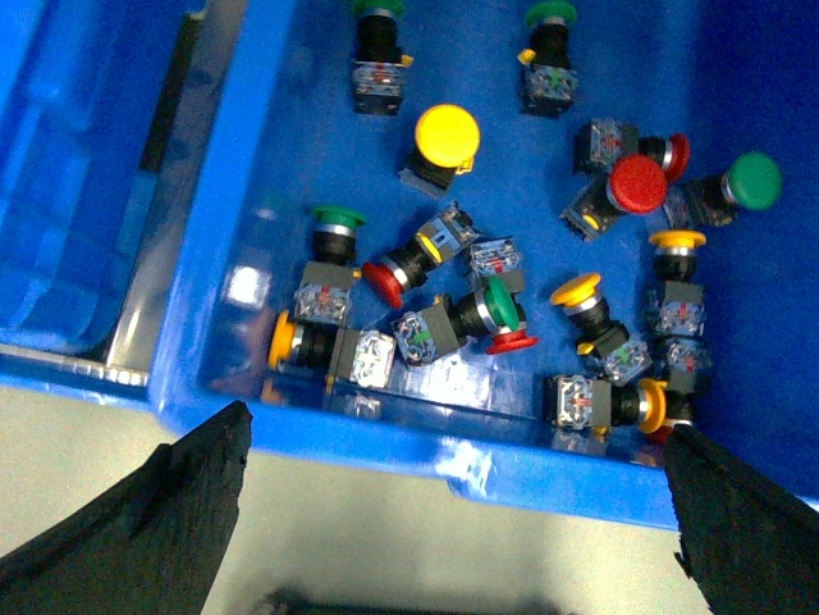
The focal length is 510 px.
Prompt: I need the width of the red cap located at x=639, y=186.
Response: 0.039 m

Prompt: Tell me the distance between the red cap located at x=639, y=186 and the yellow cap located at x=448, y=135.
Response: 0.123 m

